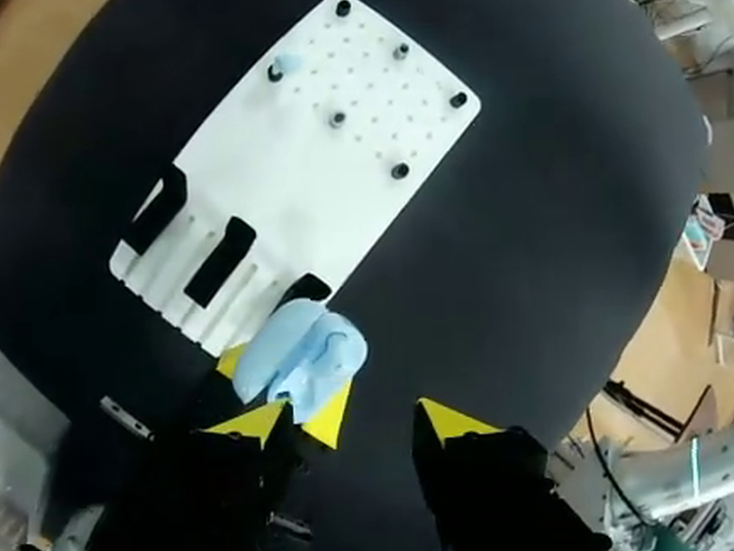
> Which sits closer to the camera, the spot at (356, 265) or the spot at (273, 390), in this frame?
The spot at (273, 390)
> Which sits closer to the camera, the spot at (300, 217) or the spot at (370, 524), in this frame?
The spot at (300, 217)
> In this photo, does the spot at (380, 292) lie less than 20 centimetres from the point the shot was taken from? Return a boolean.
False
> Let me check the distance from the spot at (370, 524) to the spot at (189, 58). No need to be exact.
47 centimetres
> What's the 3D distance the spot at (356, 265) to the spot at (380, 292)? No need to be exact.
3 centimetres
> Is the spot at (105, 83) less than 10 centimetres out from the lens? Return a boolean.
False
